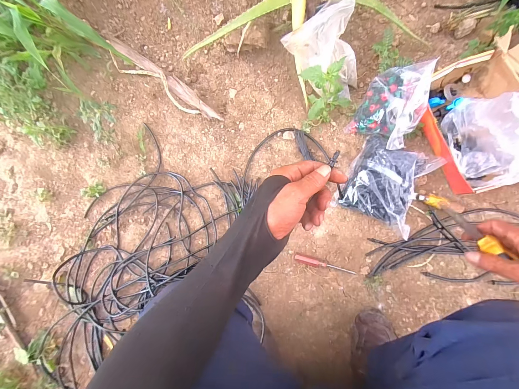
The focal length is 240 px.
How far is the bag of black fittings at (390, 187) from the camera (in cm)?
59.0
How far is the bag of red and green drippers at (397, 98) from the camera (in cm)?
58.5
